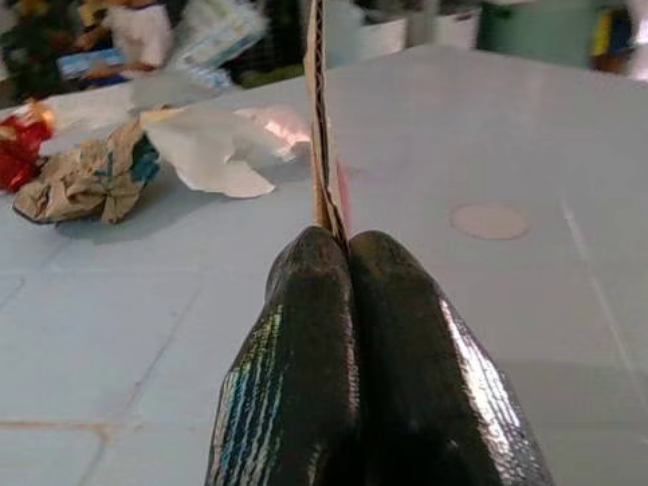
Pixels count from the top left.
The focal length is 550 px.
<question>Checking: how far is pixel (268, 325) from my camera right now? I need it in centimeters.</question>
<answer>6.8</answer>
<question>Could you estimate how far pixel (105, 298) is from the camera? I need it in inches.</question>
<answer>11.8</answer>
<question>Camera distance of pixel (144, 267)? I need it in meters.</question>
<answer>0.325</answer>
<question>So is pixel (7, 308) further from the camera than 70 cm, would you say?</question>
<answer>no</answer>
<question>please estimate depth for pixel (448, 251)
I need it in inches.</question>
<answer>13.1</answer>
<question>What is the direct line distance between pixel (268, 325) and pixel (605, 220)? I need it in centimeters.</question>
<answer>34.7</answer>
